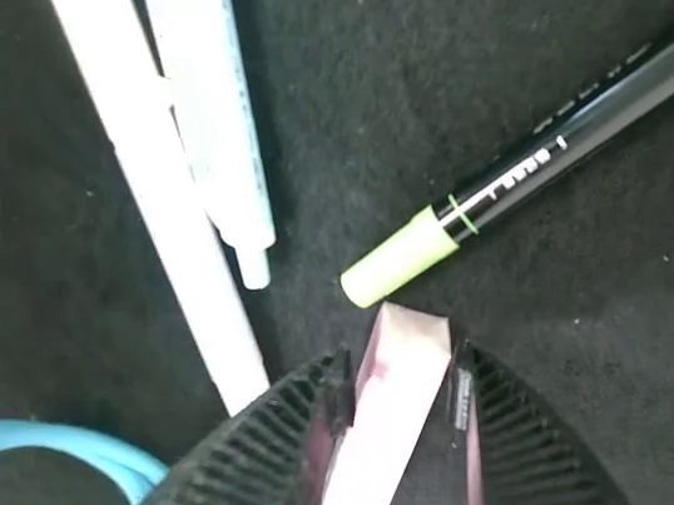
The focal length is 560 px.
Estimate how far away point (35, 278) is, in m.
0.135
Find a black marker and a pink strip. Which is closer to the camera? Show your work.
Black marker: at (589, 137), depth ≈ 11.1 cm
Pink strip: at (390, 436), depth ≈ 13.7 cm
Comparison: 11.1 < 13.7
Closer to the camera: black marker
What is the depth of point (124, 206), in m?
0.127
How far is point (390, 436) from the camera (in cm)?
13.7
